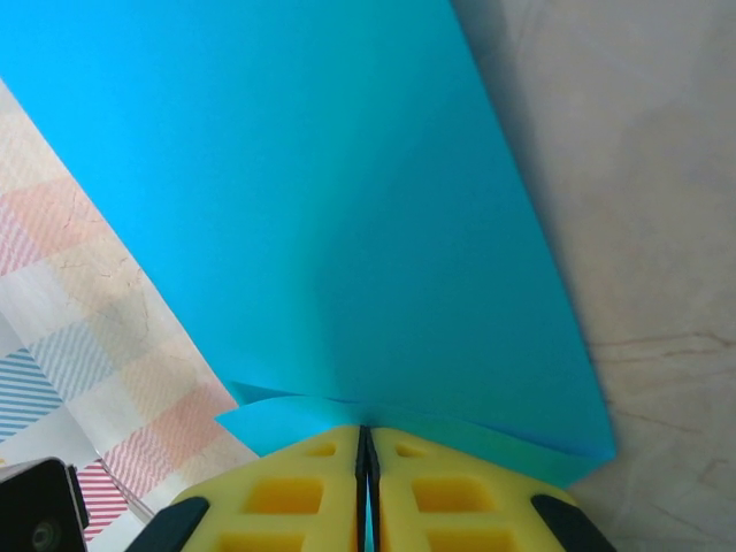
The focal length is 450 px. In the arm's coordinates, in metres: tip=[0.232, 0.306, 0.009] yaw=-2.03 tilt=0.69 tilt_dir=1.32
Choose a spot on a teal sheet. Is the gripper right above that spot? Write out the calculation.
Teal sheet: at (297, 161)
Spot straight below the gripper: (370, 447)
Error right in the picture ≈ -0.011 m
Error up in the picture ≈ 0.059 m
Picture right, in the arm's axes = (cos(yaw), sin(yaw)) = (cos(-2.03), sin(-2.03)) = (-0.443, -0.896)
Picture up, in the arm's axes = (-sin(yaw), cos(yaw)) = (0.896, -0.443)
Move = error right × picture right + error up × picture up = -0.011 × (-0.443, -0.896) + 0.059 × (0.896, -0.443) = (0.058, -0.016) m
Target = tip + move = (0.232, 0.306) + (0.058, -0.016) = (0.290, 0.290) m
Length of the move = √(0.058² + (-0.016)²) = 0.060 m
Lined up (within 0.02 m)? 0.060 ≥ 0.02, so no
